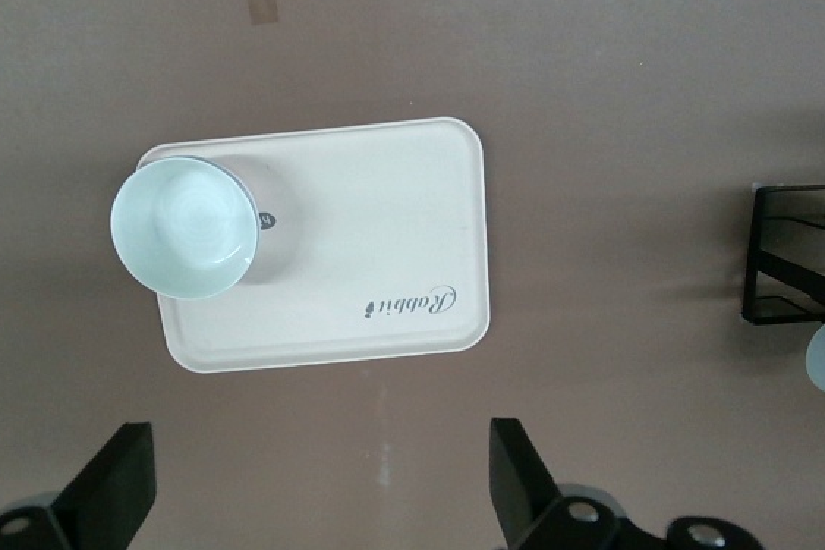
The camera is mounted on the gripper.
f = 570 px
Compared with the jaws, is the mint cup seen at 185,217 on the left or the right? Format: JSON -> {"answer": "left"}
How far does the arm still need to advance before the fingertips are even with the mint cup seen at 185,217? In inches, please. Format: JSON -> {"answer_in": 13.2}
